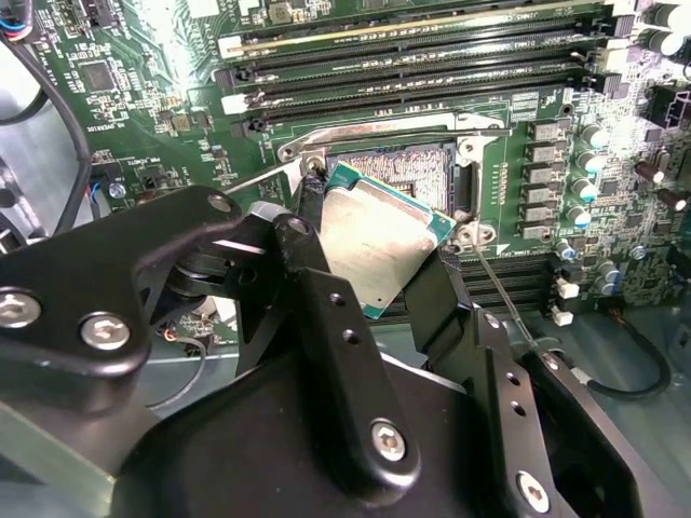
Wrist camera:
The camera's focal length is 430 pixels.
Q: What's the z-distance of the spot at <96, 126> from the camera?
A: Looking through the camera, the spot at <96, 126> is about 192 millimeters away.
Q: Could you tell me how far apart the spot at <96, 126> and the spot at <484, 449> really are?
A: Going straight from the spot at <96, 126> to the spot at <484, 449> covers 203 millimeters.
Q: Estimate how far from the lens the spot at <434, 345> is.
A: The distance between the lens and the spot at <434, 345> is 127 millimeters.
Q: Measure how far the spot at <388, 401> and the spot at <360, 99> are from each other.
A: The real-world distance between the spot at <388, 401> and the spot at <360, 99> is approximately 145 millimeters.
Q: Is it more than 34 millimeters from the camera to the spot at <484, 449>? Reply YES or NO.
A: YES
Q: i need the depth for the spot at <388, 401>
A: From the lens, the spot at <388, 401> is about 70 millimeters away.
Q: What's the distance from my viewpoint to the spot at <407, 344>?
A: The spot at <407, 344> sits 253 millimeters from the camera.
